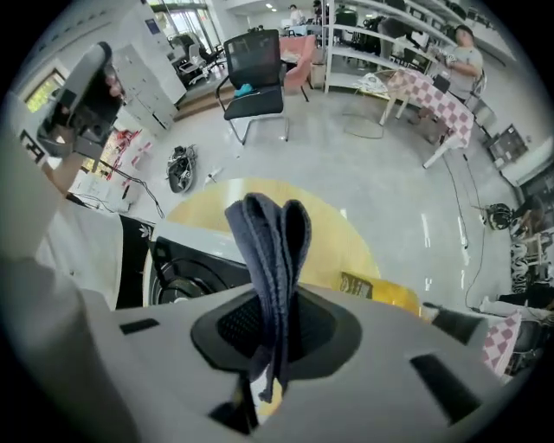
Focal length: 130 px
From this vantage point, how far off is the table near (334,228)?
23 centimetres
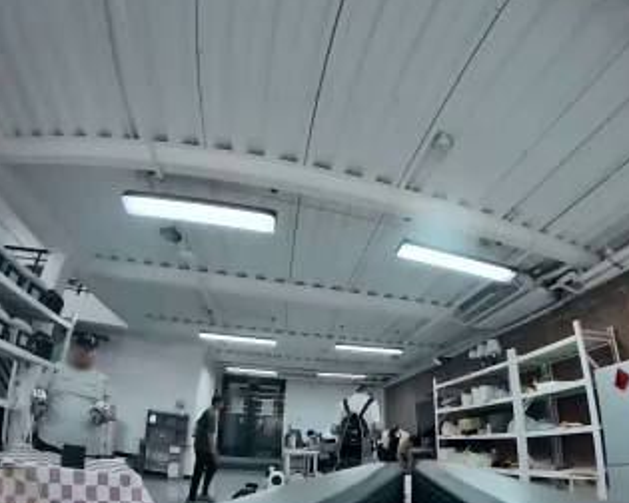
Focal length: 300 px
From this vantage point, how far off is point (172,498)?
349 centimetres
